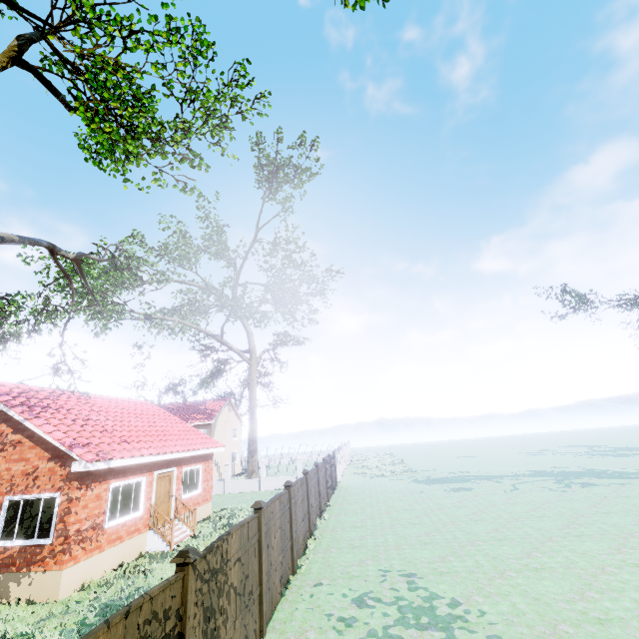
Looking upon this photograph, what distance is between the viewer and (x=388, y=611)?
7.40 metres

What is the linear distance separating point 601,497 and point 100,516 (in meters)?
21.7

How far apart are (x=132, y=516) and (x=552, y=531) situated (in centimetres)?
1580

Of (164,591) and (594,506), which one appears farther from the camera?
(594,506)

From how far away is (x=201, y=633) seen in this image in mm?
4688

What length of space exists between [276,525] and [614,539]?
10954 mm

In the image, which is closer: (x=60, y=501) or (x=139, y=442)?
(x=60, y=501)

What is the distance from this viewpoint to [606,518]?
488 inches

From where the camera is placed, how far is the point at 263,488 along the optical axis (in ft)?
85.8

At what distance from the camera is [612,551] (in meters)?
9.48

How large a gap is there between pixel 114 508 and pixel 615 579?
1542 cm

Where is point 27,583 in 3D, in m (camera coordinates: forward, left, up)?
(9.59, 8.76, -7.92)

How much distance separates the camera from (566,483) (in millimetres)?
19062

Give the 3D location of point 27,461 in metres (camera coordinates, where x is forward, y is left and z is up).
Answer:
(10.81, 9.88, -4.81)

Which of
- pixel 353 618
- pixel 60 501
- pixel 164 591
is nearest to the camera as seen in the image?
pixel 164 591

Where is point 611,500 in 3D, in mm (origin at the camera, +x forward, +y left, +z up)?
(14742, -13475, -8362)

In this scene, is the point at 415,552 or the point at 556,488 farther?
the point at 556,488

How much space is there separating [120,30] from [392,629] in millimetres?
18305

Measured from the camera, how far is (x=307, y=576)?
9.59m

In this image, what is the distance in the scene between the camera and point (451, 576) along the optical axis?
28.9 feet

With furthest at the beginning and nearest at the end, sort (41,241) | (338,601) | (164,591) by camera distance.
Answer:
(41,241)
(338,601)
(164,591)

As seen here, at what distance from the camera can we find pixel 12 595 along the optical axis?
31.3ft

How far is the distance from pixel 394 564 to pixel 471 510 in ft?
23.8
